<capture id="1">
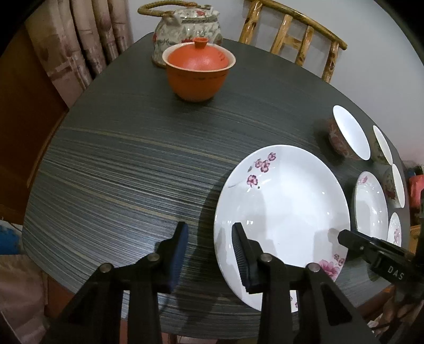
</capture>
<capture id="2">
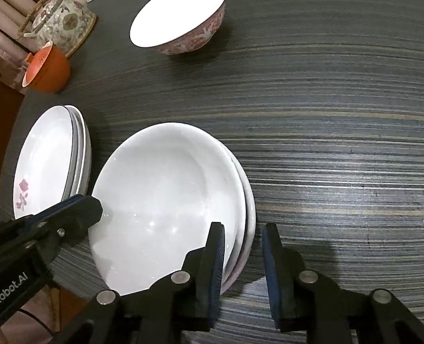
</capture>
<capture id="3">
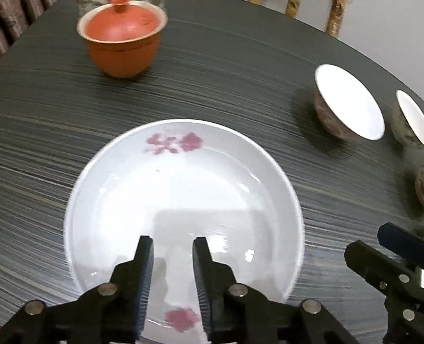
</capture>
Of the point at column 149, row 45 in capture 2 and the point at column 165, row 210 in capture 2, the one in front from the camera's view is the point at column 165, row 210 in capture 2.
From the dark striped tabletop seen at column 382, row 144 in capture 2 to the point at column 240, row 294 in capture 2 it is 15 centimeters.
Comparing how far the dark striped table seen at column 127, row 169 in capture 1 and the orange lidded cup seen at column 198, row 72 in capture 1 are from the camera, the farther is the dark striped table.
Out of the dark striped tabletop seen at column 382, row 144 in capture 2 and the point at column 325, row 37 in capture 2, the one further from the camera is the point at column 325, row 37 in capture 2.
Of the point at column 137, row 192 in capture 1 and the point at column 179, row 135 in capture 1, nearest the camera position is the point at column 137, row 192 in capture 1.
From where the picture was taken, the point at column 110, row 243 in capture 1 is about 14 centimeters away.
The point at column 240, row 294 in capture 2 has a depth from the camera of 16 centimeters.
